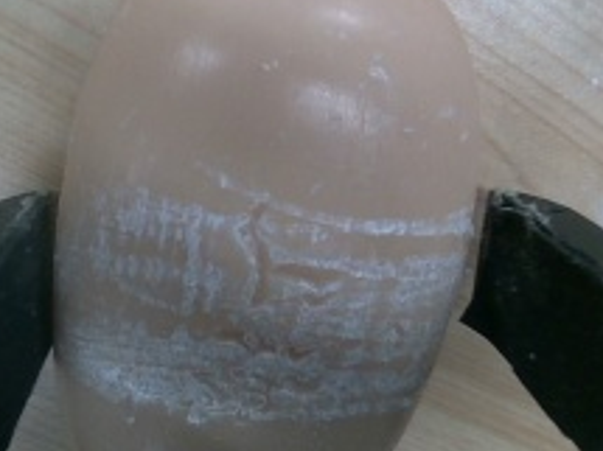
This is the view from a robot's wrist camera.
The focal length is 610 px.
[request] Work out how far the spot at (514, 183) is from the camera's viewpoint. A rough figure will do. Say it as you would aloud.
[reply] Eleven centimetres
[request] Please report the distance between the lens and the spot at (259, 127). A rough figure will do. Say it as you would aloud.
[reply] Seven centimetres
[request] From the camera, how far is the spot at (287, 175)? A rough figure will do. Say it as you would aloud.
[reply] Seven centimetres
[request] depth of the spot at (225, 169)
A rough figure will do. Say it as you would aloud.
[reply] Seven centimetres
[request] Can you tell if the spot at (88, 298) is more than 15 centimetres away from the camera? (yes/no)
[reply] No
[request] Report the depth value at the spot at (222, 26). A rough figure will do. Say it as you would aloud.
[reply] Seven centimetres
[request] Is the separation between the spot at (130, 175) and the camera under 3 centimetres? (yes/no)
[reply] No
